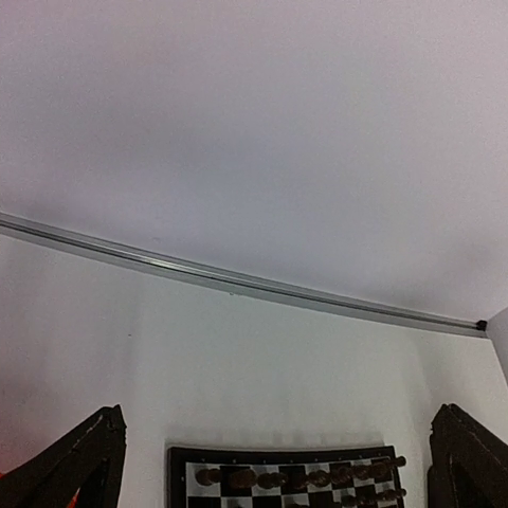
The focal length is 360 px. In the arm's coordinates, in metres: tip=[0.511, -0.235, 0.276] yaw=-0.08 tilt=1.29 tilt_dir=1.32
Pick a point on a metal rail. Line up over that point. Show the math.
Metal rail: at (214, 277)
Going straight down, the gripper lands at: (128, 491)
Gap right in the picture ≈ 0.055 m
Gap up in the picture ≈ 0.281 m
Picture right, in the arm's axes = (cos(yaw), sin(yaw)) = (cos(-0.08), sin(-0.08)) = (0.997, -0.080)
Picture up, in the arm's axes = (-sin(yaw), cos(yaw)) = (0.080, 0.997)
Move = gap right * picture right + gap up * picture up = 0.055 * (0.997, -0.080) + 0.281 * (0.080, 0.997) = (0.077, 0.276) m
New position = tip + move = (0.511, -0.235) + (0.077, 0.276) = (0.588, 0.041) m
Length of the move = sqrt(0.077^2 + 0.276^2) = 0.287 m
Lined up before the move (within 0.02 m)? 0.287 >= 0.02, so no
